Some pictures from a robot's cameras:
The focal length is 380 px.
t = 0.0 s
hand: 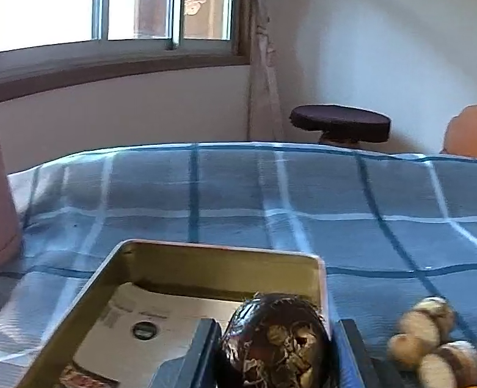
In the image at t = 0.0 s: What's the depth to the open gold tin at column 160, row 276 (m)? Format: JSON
{"result_m": 0.283}
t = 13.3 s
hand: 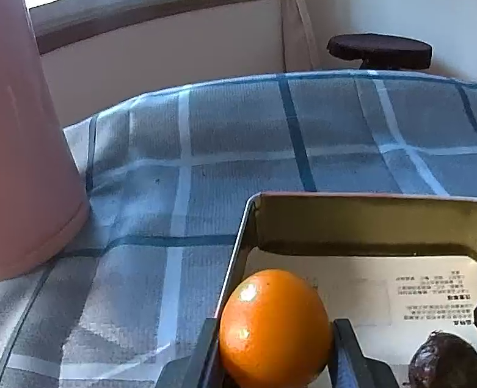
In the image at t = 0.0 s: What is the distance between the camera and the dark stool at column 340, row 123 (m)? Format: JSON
{"result_m": 2.054}
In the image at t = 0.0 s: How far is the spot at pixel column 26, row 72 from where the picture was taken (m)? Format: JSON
{"result_m": 1.063}
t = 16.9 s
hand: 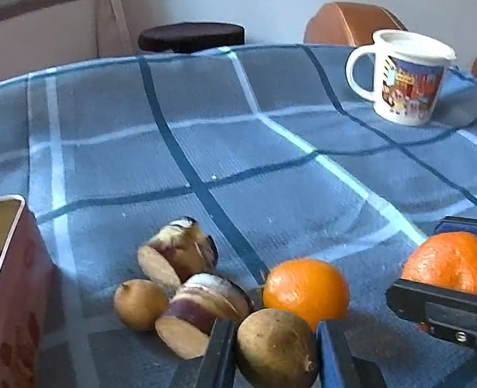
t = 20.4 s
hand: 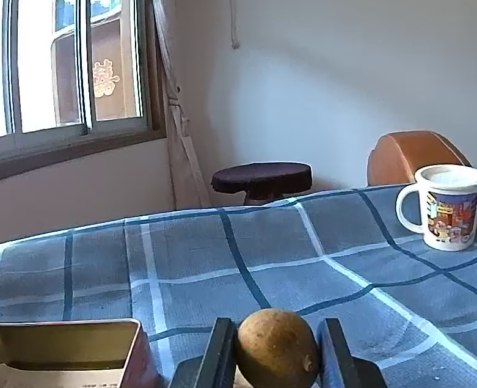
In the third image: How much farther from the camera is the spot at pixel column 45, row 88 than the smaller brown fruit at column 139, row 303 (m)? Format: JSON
{"result_m": 0.187}
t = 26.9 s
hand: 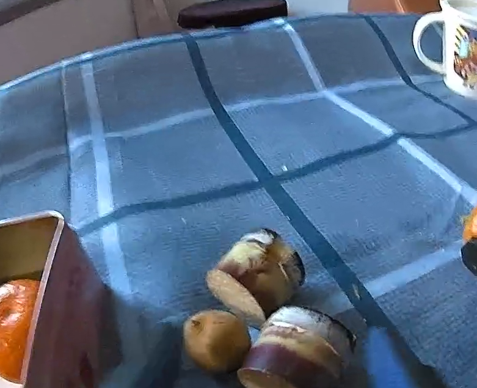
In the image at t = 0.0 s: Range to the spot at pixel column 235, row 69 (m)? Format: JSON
{"result_m": 2.284}
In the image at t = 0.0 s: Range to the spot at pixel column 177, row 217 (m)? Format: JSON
{"result_m": 0.393}
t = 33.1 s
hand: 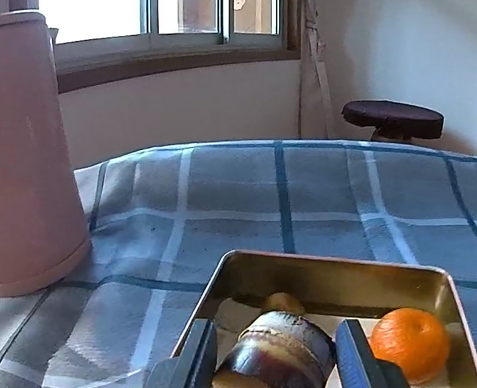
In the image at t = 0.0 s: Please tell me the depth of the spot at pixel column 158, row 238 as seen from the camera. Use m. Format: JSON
{"result_m": 0.366}
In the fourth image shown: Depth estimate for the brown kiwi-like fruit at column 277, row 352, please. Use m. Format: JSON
{"result_m": 0.098}
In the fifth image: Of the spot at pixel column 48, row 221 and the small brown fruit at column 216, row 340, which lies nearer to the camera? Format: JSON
{"result": "small brown fruit at column 216, row 340"}
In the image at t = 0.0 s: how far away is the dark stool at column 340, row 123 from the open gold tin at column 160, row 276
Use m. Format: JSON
{"result_m": 1.938}
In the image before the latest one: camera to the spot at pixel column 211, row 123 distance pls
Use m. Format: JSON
{"result_m": 0.304}
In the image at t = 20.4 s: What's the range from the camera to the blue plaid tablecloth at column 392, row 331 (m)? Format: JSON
{"result_m": 0.278}
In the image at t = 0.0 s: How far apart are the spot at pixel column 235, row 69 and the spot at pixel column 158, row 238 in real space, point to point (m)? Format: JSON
{"result_m": 2.092}
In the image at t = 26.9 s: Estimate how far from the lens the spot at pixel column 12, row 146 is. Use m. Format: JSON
{"result_m": 0.289}
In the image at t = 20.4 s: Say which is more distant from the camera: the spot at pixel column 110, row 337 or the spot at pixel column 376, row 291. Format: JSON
{"result": "spot at pixel column 376, row 291"}
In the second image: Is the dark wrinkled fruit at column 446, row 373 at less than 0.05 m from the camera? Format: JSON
{"result": false}
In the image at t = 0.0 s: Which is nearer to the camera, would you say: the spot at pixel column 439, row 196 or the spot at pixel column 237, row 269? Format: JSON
{"result": "spot at pixel column 237, row 269"}
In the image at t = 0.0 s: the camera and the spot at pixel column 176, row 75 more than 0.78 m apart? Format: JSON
{"result": true}
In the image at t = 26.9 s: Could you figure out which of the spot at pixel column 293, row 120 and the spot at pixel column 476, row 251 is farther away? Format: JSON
{"result": "spot at pixel column 293, row 120"}
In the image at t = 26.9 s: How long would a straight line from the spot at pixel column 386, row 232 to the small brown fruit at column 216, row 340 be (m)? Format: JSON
{"result_m": 0.113}
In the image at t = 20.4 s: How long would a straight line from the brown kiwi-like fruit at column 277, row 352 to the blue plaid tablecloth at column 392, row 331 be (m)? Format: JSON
{"result_m": 0.226}
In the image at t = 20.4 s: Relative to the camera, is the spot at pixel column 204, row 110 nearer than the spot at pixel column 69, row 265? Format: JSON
{"result": false}
